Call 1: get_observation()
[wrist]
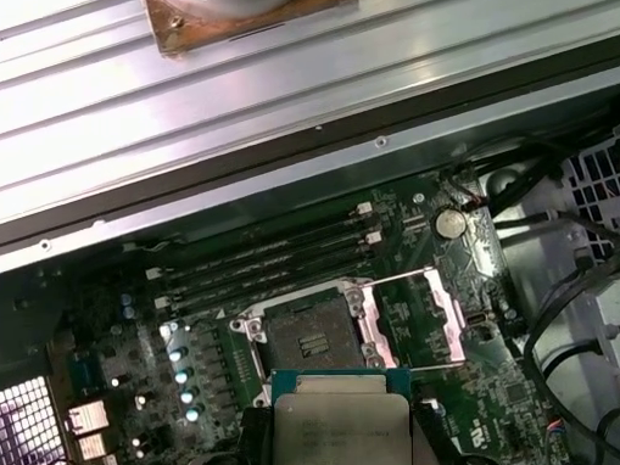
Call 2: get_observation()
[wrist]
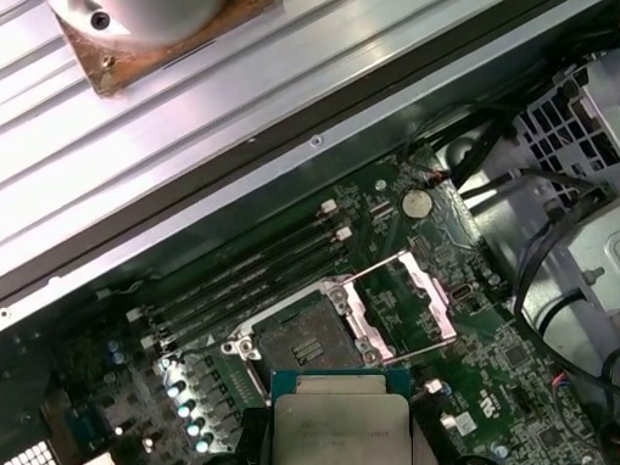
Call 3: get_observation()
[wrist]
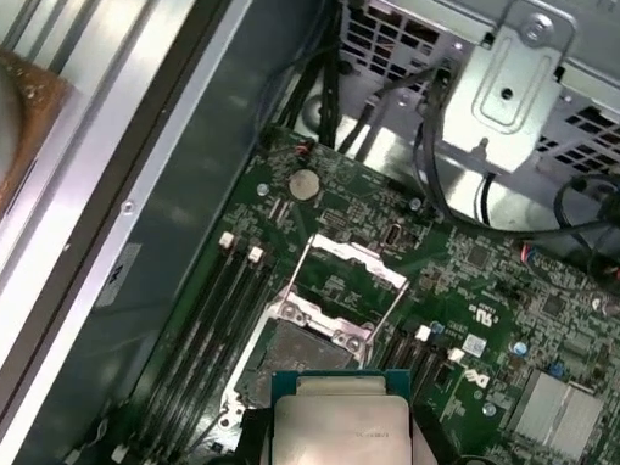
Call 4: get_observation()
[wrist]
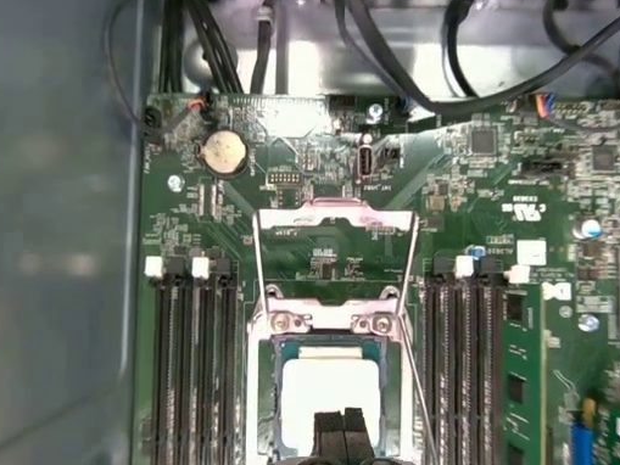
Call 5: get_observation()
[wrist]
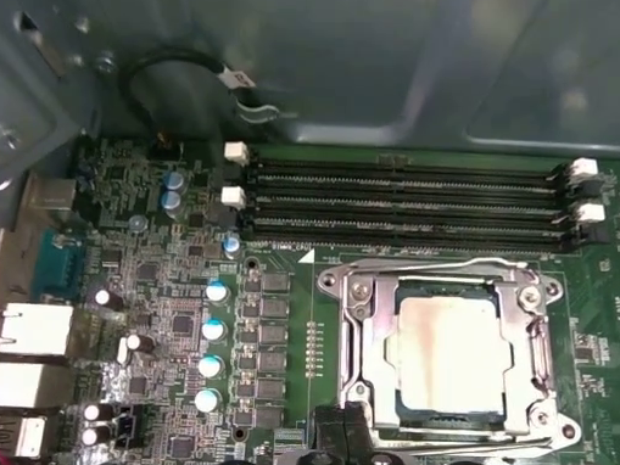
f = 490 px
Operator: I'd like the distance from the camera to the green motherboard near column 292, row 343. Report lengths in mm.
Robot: Roughly 192 millimetres from the viewpoint.
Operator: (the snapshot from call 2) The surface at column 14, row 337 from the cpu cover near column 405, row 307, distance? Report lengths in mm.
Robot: ~235 millimetres
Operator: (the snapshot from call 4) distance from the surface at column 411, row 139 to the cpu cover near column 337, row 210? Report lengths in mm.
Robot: 50 millimetres
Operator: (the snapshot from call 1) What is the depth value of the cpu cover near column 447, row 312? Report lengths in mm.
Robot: Its depth is about 281 millimetres.
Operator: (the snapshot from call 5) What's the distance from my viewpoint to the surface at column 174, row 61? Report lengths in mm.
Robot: That's 168 millimetres.
